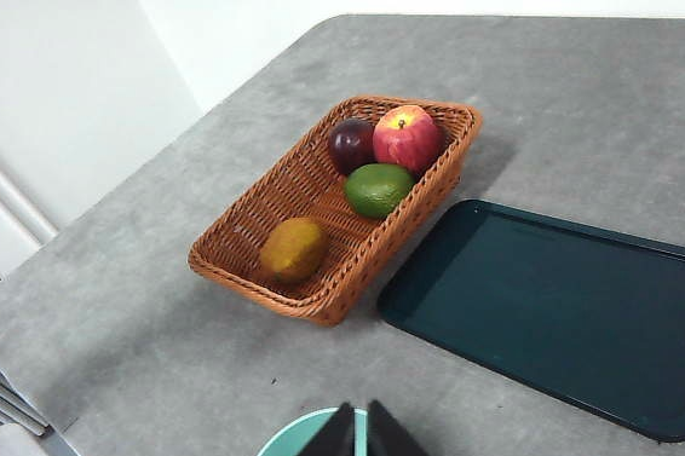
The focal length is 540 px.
In reality, the golden fruit is 5.6 cm wide.
Measured in 3D, the distance from the green fruit seen at (x=379, y=190) to the dark purple fruit seen at (x=351, y=143) is 8.4 cm.
Checking the dark purple fruit seen at (x=351, y=143) against the dark tray, the one with less depth is the dark tray.
The distance separating the golden fruit seen at (x=294, y=247) and the red apple seen at (x=408, y=136) is roughly 15.7 cm.
As far as I can tell, the red apple is 53.4 cm from the camera.
